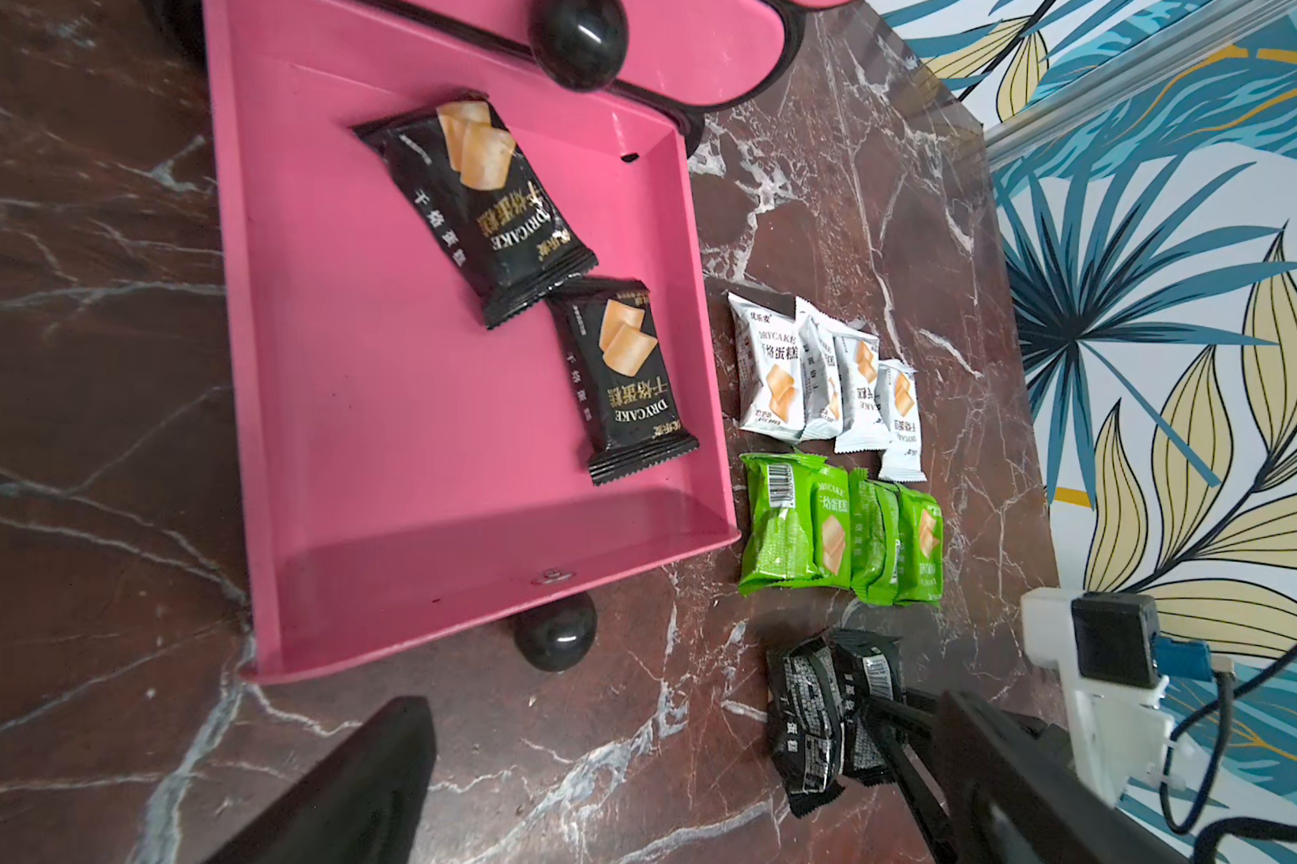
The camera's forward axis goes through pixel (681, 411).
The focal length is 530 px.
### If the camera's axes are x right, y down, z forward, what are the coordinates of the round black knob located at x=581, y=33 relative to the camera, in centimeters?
(-2.9, -10.3, 15.2)

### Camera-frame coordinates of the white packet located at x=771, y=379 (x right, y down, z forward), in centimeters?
(5.2, -1.9, 30.8)

